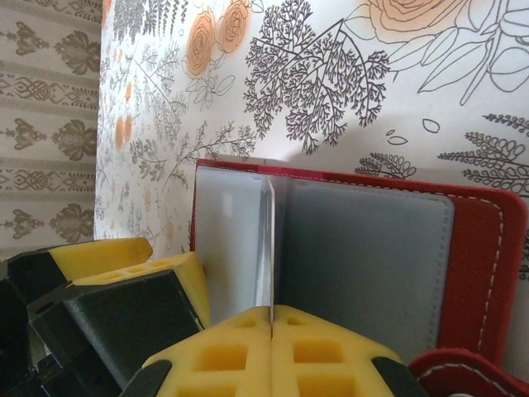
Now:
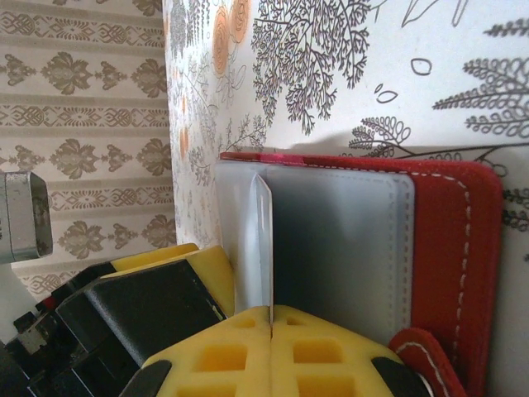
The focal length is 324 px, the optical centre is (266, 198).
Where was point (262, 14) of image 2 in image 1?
[264, 36]
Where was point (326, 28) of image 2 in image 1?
[341, 71]
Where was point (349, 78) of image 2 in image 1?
[361, 117]
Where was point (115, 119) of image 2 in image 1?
[29, 90]
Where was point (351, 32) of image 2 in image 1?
[368, 83]
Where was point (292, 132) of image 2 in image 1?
[289, 149]
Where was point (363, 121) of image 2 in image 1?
[372, 154]
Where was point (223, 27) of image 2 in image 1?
[206, 32]
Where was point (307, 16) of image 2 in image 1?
[321, 56]
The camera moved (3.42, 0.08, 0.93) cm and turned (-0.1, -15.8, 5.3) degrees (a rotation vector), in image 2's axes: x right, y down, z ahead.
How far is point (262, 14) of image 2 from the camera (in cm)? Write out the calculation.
Match in image 1: (264, 36)
Lens distortion: small
With the camera's turn undone = (264, 36) rotated by (0.1, 15.8, -5.3) degrees = (340, 27)
Disparity in x = 340 - 262 = 78 px
Pixels from centre = 340 - 266 = 74 px
Depth = (focal length × move right - pixels from centre × move ahead) / disparity = (324 × 3.42 - 74 × 0.93) / 78 = (1108.08 - 68.82) / 78 = 1039.26 / 78 = 13.3 cm
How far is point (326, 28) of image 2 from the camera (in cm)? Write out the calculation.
Match in image 1: (341, 71)
Lens distortion: small
With the camera's turn undone = (341, 71) rotated by (0.1, 15.8, -5.3) degrees = (430, 45)
Disparity in x = 430 - 326 = 104 px
Pixels from centre = 430 - 266 = 164 px
Depth = (focal length × move right - pixels from centre × move ahead) / disparity = (324 × 3.42 - 164 × 0.93) / 104 = (1108.08 - 152.52) / 104 = 955.56 / 104 = 9.2 cm
